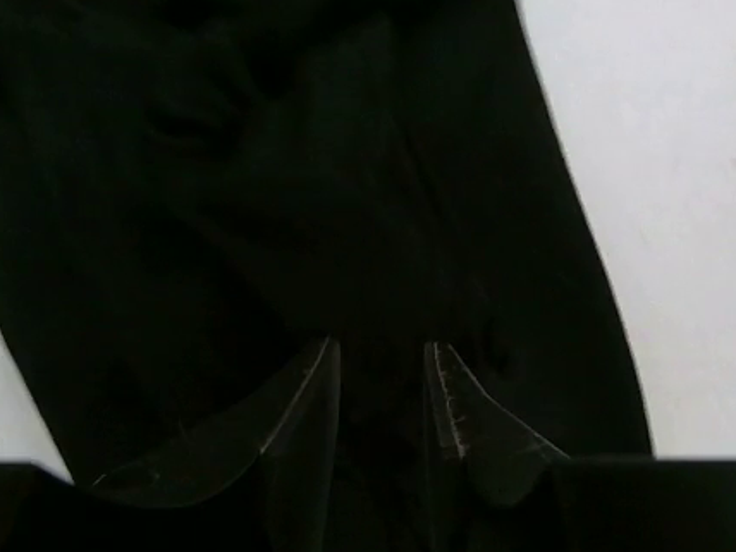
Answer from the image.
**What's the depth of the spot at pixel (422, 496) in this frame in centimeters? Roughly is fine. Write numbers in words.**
Twenty-five centimetres

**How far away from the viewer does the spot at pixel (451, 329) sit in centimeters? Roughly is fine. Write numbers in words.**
Twenty-five centimetres

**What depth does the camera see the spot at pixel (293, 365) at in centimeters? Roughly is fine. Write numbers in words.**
Thirteen centimetres

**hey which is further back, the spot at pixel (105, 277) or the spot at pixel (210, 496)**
The spot at pixel (105, 277)

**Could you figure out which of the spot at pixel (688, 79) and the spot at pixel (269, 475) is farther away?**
The spot at pixel (688, 79)

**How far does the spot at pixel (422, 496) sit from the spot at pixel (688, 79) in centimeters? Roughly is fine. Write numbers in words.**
Nineteen centimetres

